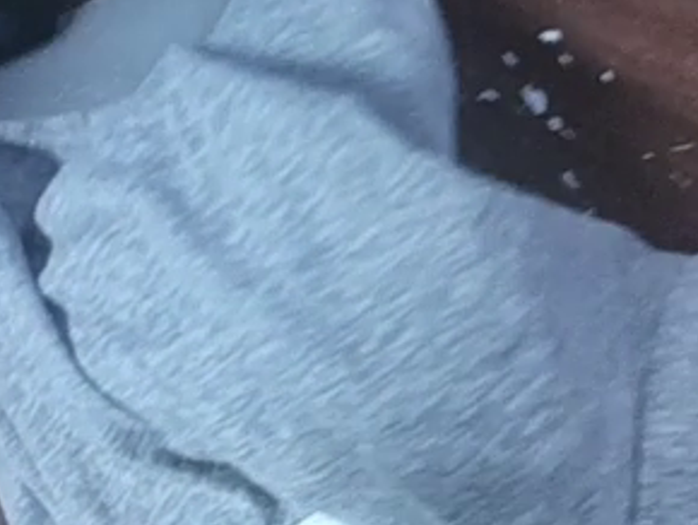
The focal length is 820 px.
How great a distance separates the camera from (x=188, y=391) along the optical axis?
0.141 m

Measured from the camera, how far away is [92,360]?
6.16 inches

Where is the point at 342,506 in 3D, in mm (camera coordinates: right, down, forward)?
(-1, 42, 136)

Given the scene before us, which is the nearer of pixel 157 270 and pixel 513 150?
pixel 157 270

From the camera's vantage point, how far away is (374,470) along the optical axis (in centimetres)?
12.5

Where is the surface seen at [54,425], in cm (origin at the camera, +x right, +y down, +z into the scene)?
(-7.1, 3.9, 18.5)

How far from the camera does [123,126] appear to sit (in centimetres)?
16.1

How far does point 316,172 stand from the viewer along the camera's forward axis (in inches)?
4.74

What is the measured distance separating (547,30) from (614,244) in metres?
0.060

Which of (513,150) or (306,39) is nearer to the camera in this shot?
(306,39)

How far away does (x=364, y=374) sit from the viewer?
119 mm

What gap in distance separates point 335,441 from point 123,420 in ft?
0.183

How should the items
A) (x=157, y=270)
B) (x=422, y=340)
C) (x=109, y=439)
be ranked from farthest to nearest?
(x=109, y=439), (x=157, y=270), (x=422, y=340)

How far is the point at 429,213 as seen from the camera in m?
0.112

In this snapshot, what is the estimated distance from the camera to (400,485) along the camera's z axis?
0.408ft

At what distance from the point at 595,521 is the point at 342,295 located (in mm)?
56

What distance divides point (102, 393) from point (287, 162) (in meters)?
0.067

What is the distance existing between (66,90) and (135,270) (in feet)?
0.260

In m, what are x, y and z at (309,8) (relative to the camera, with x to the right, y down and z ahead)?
(-0.008, -0.047, 0.148)

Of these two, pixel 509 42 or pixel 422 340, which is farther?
pixel 509 42

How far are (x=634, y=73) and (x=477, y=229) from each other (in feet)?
0.254

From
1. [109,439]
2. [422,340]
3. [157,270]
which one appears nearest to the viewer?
[422,340]

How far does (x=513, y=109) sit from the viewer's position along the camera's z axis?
175mm
